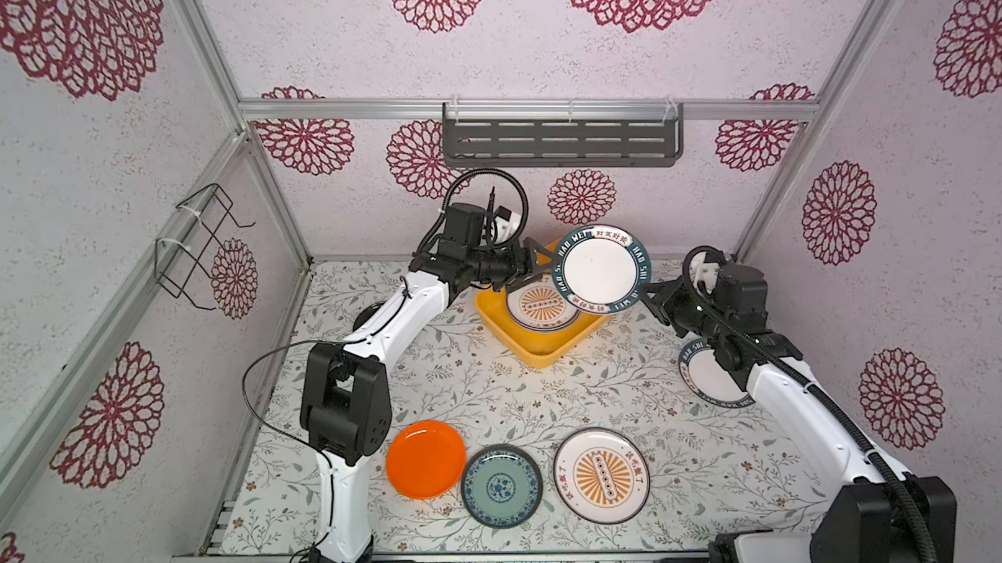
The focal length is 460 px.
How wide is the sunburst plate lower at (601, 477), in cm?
18.0
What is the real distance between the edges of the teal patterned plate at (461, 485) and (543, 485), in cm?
15.1
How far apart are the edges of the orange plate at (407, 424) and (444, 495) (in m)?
0.158
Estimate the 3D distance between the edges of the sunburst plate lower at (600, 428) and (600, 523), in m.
0.170
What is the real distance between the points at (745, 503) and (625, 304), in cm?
42.9
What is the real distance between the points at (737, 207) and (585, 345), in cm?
54.4
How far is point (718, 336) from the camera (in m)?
0.643
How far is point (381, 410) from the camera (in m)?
0.548
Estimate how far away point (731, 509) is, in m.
0.838
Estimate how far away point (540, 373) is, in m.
1.021
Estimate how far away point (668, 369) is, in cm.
102.7
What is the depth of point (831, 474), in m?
0.466
